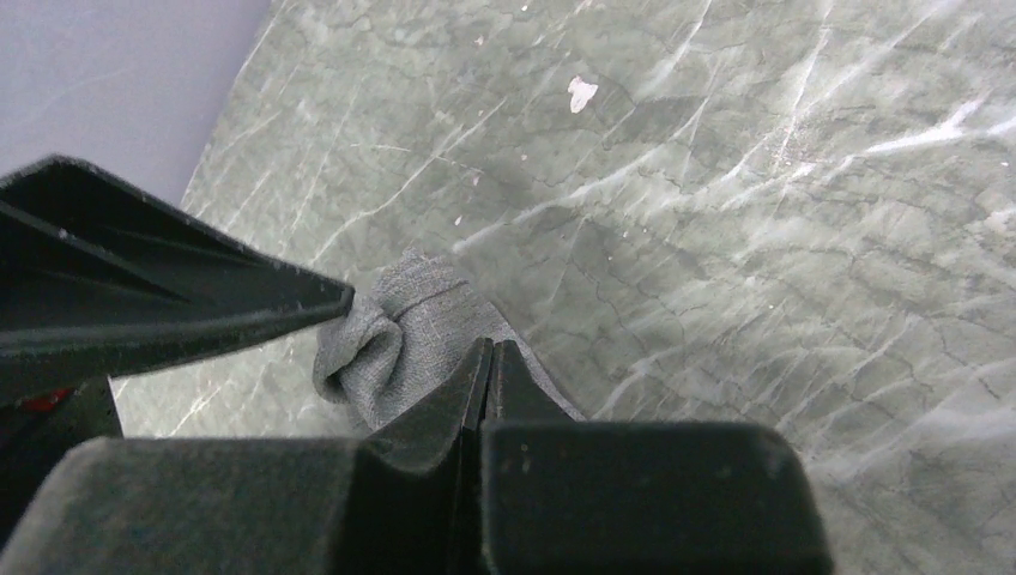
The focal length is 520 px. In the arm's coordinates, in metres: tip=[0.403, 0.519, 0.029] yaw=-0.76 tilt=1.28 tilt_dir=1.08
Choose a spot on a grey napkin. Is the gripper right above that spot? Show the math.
Grey napkin: at (393, 347)
Where the gripper would land: (527, 356)
Offset right in the picture ≈ -0.037 m
Offset up in the picture ≈ 0.004 m
Picture right, in the arm's axes = (cos(yaw), sin(yaw)) = (cos(-0.76), sin(-0.76)) = (0.725, -0.689)
Picture up, in the arm's axes = (-sin(yaw), cos(yaw)) = (0.689, 0.725)
Move = offset right × picture right + offset up × picture up = -0.037 × (0.725, -0.689) + 0.004 × (0.689, 0.725) = (-0.024, 0.028) m
Goal = tip + move = (0.403, 0.519) + (-0.024, 0.028) = (0.379, 0.547) m
Distance to move = √((-0.024)² + 0.028²) = 0.037 m
Lined up (within 0.02 m)? 0.037 ≥ 0.02, so no
